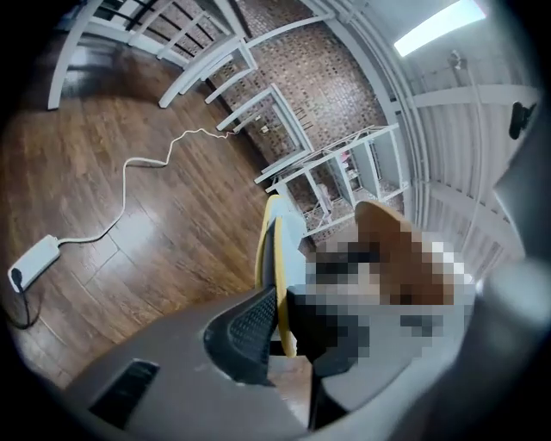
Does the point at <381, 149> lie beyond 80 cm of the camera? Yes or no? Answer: Yes
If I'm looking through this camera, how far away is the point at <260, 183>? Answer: From the lens, the point at <260, 183> is about 168 cm away.
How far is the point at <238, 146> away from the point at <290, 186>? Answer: The estimated distance from the point at <290, 186> to the point at <238, 146> is 118 cm.
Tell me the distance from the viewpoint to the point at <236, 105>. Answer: The point at <236, 105> appears at a camera distance of 170 cm.
